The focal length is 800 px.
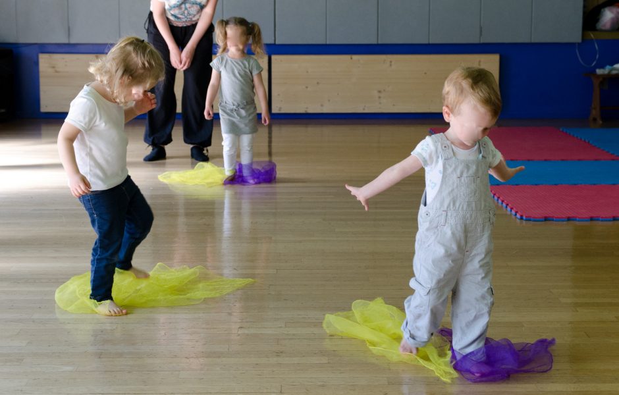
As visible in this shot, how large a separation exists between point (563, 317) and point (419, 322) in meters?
0.69

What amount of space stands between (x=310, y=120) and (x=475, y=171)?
675cm

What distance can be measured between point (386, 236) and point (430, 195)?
5.22 feet

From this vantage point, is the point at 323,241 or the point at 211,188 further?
the point at 211,188

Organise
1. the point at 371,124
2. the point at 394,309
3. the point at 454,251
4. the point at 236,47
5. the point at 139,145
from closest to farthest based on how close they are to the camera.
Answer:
the point at 454,251
the point at 394,309
the point at 236,47
the point at 139,145
the point at 371,124

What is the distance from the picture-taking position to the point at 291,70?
29.6 feet

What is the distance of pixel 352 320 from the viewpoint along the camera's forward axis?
8.75 ft

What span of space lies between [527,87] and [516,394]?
7.47 m

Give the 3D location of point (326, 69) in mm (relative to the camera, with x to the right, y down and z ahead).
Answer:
(190, -1452, 9047)

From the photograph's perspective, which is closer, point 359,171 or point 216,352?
point 216,352

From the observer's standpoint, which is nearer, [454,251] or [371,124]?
[454,251]

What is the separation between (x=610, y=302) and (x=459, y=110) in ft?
3.78

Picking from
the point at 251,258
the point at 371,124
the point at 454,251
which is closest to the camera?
the point at 454,251

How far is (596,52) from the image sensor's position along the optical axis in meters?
9.08

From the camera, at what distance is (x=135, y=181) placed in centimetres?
523

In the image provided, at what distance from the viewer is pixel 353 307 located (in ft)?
8.92

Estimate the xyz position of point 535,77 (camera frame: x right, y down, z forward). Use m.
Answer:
(2.59, -1.38, 9.15)

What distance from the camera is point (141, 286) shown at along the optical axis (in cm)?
296

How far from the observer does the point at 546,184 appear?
200 inches

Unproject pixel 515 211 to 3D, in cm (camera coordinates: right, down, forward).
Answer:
(111, 8, 427)

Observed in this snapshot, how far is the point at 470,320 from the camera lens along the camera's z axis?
2303 mm

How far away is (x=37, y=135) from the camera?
755 centimetres

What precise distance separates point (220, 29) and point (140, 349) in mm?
2815
